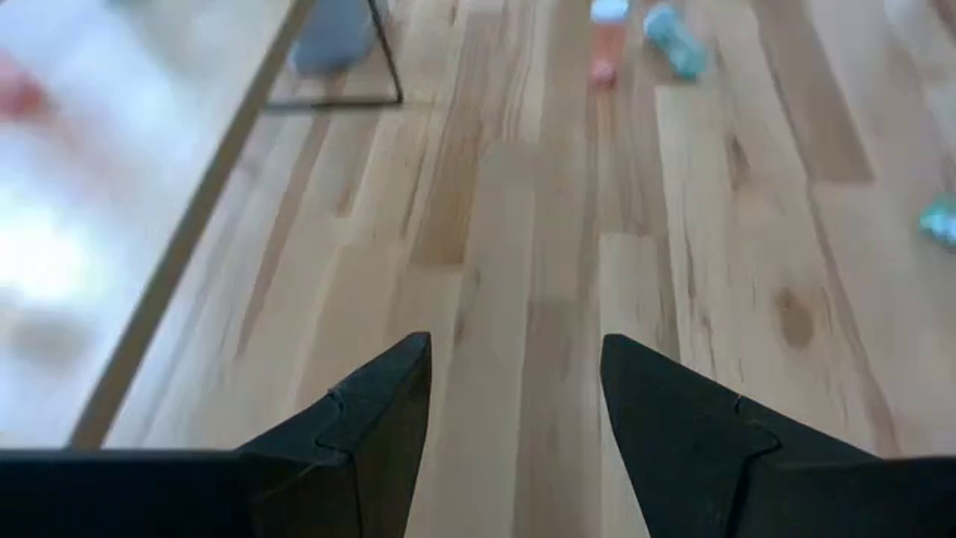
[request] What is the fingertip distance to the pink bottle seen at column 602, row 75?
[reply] The pink bottle seen at column 602, row 75 is 34.7 centimeters away.
